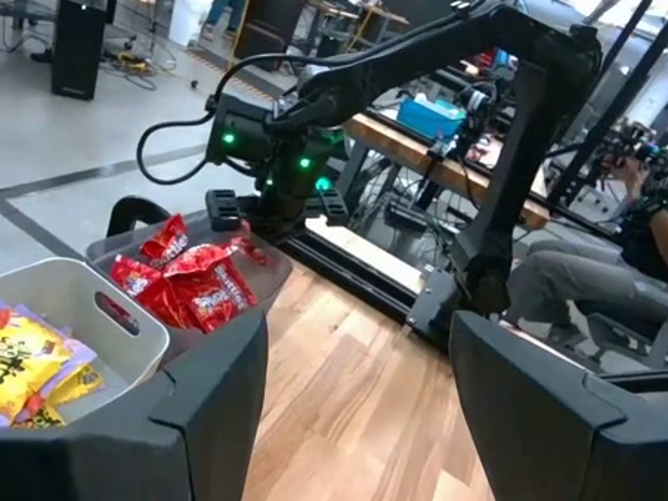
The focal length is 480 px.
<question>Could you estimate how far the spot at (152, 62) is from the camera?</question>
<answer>Estimated at 422.8 cm.</answer>
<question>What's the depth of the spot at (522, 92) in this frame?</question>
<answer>53.0 cm or so.</answer>
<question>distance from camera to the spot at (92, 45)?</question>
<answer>The depth is 291.5 cm.</answer>
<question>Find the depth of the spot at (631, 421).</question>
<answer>I'd say 6.2 cm.</answer>
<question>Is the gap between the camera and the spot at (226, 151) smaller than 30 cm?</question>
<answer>No.</answer>
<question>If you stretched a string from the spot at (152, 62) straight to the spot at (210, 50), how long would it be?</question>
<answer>approx 116.7 cm</answer>
